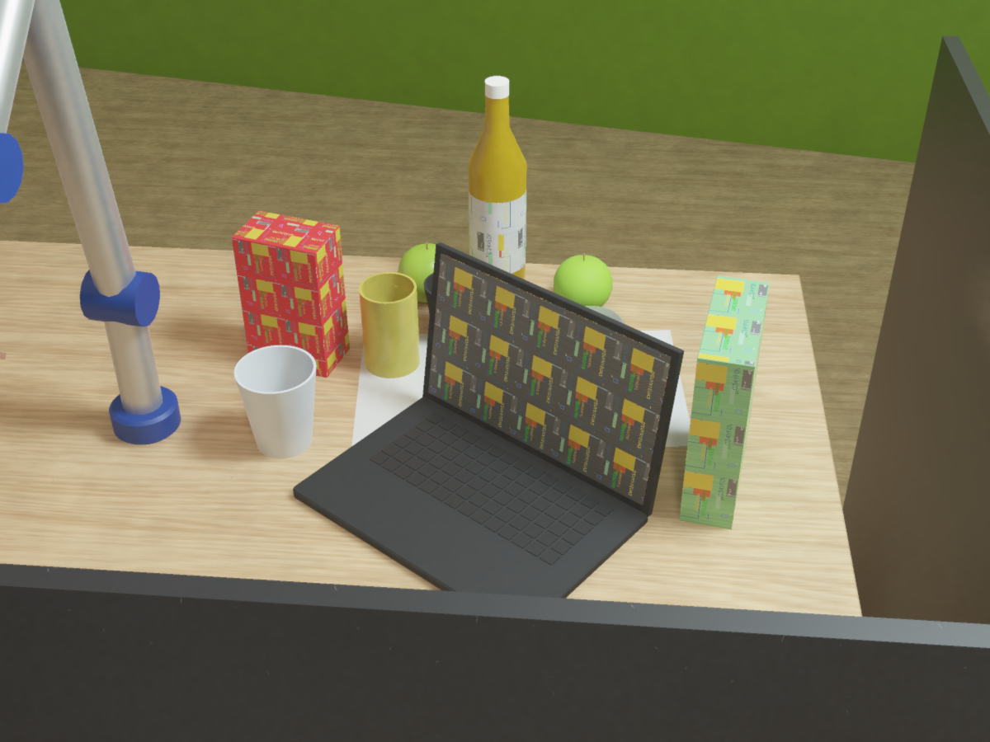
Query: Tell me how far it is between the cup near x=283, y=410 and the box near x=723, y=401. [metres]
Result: About 0.49 metres
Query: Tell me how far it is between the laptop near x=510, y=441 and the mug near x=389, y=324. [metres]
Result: About 0.21 metres
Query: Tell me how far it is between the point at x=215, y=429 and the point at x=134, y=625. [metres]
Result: About 0.69 metres
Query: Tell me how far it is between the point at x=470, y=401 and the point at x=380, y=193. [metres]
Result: About 2.31 metres
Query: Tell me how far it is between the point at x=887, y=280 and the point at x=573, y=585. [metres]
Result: About 2.29 metres
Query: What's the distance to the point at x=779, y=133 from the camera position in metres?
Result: About 3.95 metres
